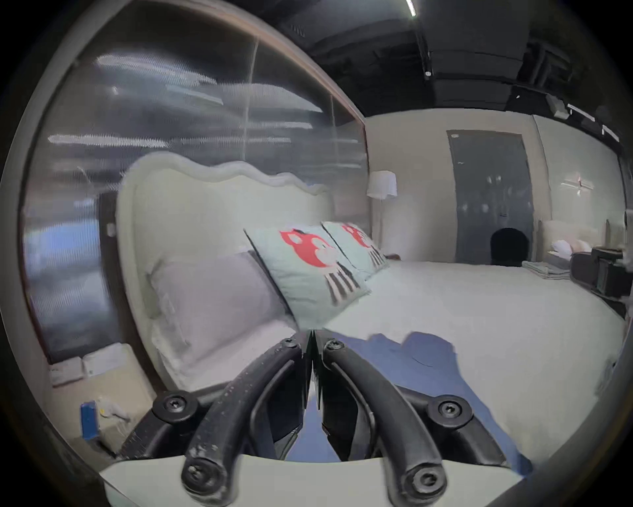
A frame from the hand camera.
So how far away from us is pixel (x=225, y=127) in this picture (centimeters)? 76.8
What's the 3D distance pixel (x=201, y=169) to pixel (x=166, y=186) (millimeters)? 183
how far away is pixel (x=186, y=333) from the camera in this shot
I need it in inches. 13.7
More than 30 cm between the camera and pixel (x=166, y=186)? yes
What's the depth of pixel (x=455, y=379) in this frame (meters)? 0.248
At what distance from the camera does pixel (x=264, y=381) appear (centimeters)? 6.1
